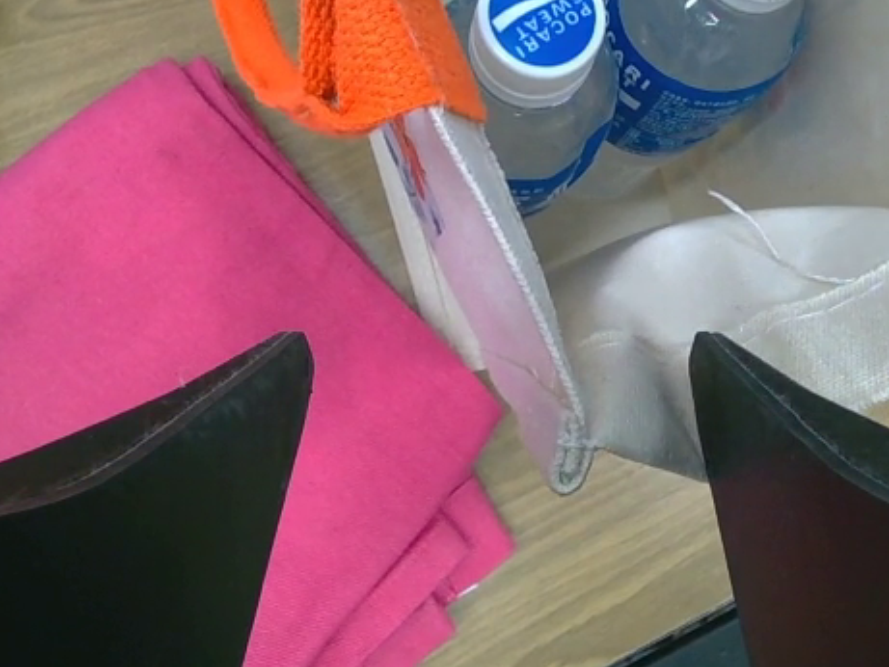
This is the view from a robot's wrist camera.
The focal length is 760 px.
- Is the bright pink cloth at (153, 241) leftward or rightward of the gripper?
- The bright pink cloth at (153, 241)? left.
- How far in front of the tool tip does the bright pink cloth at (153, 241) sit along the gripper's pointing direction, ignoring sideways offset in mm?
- Still 128 millimeters.
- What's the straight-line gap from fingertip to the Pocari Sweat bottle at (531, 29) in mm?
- Looks like 72 millimeters.
